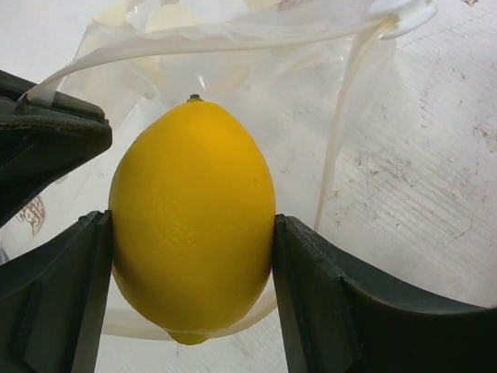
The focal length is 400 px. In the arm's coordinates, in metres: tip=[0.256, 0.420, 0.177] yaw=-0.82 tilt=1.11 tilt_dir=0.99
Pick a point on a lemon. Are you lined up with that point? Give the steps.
Lemon: pixel (190, 198)
Spot straight below the gripper: (192, 221)
Gap right in the image: about 0.012 m
Gap up in the image: about 0.005 m
Image right, in the arm's axes = (cos(yaw), sin(yaw)) = (cos(-0.82), sin(-0.82)) = (0.682, -0.731)
Image up, in the arm's axes = (-sin(yaw), cos(yaw)) = (0.731, 0.682)
Move = gap right * image right + gap up * image up = 0.012 * (0.682, -0.731) + 0.005 * (0.731, 0.682) = (0.012, -0.005) m
Target = tip + move = (0.256, 0.420) + (0.012, -0.005) = (0.268, 0.415) m
Length of the move = sqrt(0.012^2 + (-0.005)^2) = 0.013 m
Lined up (within 0.02 m)? 0.013 < 0.02, so yes
